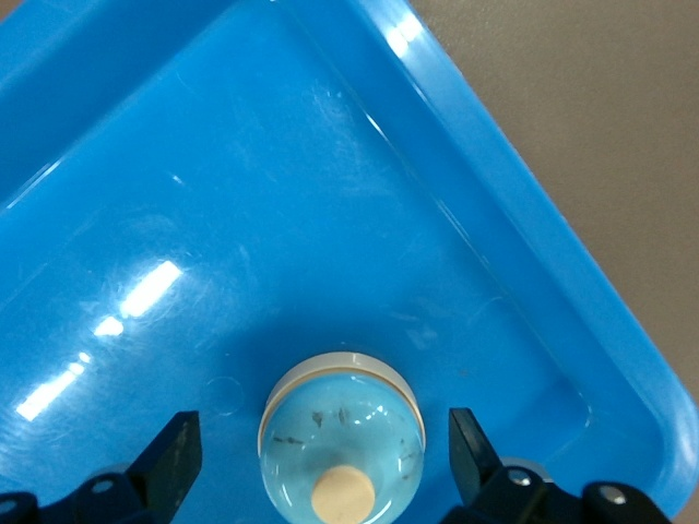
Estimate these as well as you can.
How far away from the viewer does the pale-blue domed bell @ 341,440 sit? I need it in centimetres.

13.6 cm

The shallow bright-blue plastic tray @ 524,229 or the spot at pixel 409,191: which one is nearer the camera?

the shallow bright-blue plastic tray @ 524,229

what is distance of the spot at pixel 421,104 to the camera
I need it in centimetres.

13.0 cm

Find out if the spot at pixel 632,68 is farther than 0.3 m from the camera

nope

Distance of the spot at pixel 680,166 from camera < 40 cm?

yep

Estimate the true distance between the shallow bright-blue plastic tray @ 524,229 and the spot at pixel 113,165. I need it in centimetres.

14.7 cm

